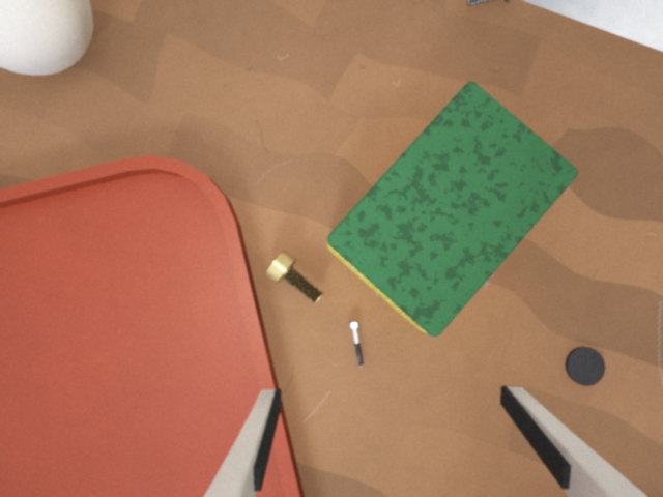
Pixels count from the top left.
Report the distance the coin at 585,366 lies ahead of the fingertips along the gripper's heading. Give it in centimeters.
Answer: about 5.7 cm
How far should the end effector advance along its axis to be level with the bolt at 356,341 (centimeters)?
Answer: about 5.7 cm
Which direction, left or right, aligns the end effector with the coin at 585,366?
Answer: right
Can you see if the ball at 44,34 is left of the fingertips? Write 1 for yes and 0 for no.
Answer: 1
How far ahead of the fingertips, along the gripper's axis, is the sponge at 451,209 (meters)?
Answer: about 0.046 m
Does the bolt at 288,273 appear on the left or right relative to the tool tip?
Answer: left
